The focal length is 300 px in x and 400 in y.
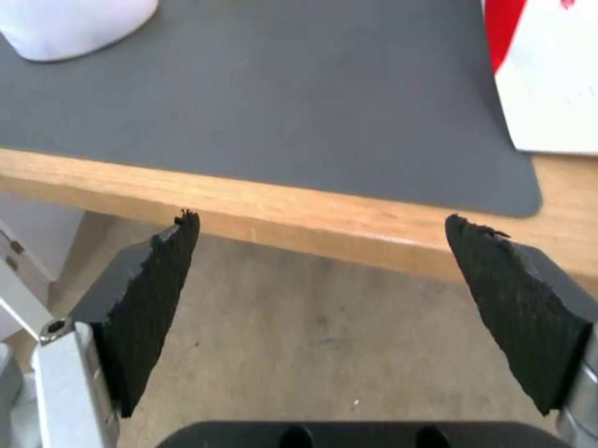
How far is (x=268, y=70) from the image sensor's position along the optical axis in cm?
34.3

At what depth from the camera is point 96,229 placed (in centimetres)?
131.9

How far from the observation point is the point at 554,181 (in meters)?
0.219

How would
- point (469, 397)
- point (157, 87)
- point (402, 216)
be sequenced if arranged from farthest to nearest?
point (469, 397) → point (157, 87) → point (402, 216)

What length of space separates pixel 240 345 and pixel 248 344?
0.096 feet

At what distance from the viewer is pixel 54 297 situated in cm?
115.4

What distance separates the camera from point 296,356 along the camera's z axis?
3.214 feet

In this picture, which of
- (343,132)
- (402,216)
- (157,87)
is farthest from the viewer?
(157,87)

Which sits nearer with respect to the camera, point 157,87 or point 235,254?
point 157,87

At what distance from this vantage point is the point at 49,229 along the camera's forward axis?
1153 millimetres

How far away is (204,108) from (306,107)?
0.351ft

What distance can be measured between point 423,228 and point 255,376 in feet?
2.817

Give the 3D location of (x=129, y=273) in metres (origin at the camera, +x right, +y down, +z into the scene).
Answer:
(-0.050, 0.010, 0.088)

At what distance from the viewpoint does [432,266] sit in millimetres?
216

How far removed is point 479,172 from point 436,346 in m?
0.838

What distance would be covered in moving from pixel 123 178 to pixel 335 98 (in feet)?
0.676

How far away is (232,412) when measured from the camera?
916mm

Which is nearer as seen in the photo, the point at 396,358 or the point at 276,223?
the point at 276,223

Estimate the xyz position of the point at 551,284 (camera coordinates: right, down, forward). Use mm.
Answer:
(67, 11, 81)

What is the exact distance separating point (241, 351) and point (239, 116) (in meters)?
0.815

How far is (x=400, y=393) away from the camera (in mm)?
896

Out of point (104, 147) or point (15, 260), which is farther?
point (15, 260)

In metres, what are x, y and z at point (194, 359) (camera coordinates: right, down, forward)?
(-0.349, 0.329, 1.008)
